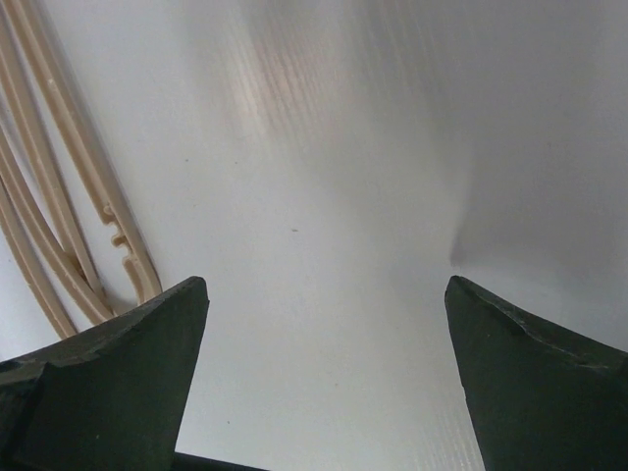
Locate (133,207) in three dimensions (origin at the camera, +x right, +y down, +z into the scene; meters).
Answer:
(-0.107, -0.017, 0.256)

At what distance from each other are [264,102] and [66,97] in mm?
149

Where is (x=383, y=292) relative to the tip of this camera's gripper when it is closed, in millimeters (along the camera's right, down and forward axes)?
(24, 7, 25)

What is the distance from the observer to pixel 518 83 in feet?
0.41

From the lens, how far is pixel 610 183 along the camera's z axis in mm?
120

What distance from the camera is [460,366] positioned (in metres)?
0.13

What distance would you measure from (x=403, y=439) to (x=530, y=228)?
0.11 m

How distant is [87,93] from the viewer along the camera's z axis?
24.9cm

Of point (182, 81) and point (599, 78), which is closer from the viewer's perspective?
point (599, 78)

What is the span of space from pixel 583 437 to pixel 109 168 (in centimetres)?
26.3

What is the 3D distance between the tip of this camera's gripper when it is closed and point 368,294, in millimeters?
36

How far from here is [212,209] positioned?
218 millimetres

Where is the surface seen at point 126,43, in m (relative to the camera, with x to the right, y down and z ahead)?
(-0.096, -0.098, 0.220)

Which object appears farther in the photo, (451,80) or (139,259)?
(139,259)

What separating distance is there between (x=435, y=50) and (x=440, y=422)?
0.481ft

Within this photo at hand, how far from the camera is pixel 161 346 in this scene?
108 mm

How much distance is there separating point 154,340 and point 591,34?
5.56 inches

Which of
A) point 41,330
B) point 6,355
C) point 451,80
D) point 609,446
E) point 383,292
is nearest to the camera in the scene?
point 609,446

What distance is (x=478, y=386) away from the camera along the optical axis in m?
0.12

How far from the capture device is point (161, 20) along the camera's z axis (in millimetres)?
202

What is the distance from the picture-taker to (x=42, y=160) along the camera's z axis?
28.8cm

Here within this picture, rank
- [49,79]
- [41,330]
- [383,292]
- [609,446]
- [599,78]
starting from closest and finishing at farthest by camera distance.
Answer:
[609,446], [599,78], [383,292], [49,79], [41,330]

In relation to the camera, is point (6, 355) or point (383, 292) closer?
point (383, 292)

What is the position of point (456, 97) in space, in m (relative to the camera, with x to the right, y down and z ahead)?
(0.047, -0.045, 0.137)

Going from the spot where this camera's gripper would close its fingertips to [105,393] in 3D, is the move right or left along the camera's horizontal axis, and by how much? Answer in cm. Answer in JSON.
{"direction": "left", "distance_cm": 4.4}

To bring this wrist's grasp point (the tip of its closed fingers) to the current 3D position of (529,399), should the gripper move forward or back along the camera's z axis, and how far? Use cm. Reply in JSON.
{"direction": "back", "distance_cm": 6.4}

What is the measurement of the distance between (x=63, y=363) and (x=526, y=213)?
13.2 centimetres
